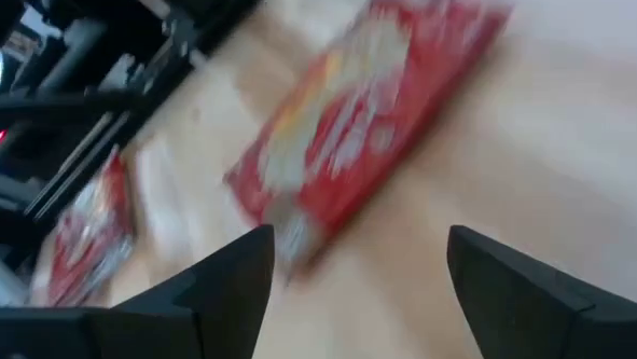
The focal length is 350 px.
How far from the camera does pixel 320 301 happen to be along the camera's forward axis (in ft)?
0.515

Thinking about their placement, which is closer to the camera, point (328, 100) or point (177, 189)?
point (328, 100)

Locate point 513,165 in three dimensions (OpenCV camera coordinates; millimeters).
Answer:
(75, -5, 132)

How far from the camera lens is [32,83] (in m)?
0.697

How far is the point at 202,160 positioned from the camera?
290 millimetres

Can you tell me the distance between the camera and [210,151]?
0.288 meters

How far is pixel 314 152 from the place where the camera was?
179 mm

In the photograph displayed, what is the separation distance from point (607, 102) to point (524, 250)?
2.45 inches

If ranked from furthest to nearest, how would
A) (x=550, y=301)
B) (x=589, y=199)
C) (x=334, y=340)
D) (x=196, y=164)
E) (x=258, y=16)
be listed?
(x=258, y=16)
(x=196, y=164)
(x=334, y=340)
(x=589, y=199)
(x=550, y=301)

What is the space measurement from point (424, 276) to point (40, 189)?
1.787 ft

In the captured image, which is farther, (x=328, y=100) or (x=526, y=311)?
(x=328, y=100)

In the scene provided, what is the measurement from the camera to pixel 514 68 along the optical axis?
0.497ft

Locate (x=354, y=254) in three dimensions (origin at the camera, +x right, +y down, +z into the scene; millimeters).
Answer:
(16, 34, 158)

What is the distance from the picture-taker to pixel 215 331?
0.065 m

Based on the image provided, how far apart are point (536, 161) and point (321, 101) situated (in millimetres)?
108

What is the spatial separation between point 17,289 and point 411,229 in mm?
432

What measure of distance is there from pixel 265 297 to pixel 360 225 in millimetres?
75

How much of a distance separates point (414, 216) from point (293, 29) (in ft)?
0.723

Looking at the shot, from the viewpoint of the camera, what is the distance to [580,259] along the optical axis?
0.105m

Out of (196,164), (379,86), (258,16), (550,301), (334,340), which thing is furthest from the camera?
(258,16)

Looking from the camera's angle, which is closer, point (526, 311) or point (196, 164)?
point (526, 311)

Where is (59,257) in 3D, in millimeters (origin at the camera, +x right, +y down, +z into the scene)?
(-244, 73, 335)

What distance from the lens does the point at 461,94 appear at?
0.162 metres
